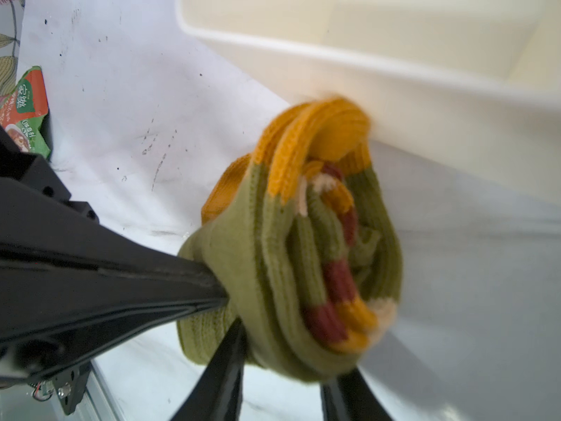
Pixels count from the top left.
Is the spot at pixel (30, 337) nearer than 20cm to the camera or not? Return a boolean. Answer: True
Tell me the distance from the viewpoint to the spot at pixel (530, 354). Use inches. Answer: 3.1in.
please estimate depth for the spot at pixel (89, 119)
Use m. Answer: 0.223m.
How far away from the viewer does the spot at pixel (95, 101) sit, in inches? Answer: 8.5in.
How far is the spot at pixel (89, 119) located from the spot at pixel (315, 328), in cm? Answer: 27.5cm.
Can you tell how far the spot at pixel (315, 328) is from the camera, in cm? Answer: 6.1cm.
